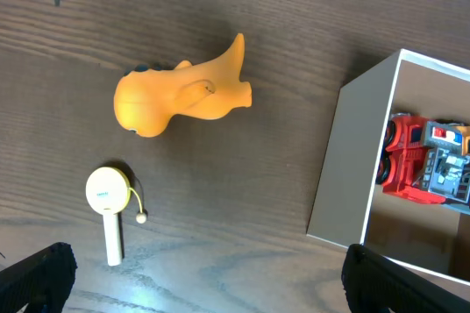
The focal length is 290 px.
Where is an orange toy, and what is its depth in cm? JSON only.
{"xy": [197, 91], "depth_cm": 26.0}
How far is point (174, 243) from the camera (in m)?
0.314
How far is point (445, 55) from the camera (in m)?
0.373
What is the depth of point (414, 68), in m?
0.263
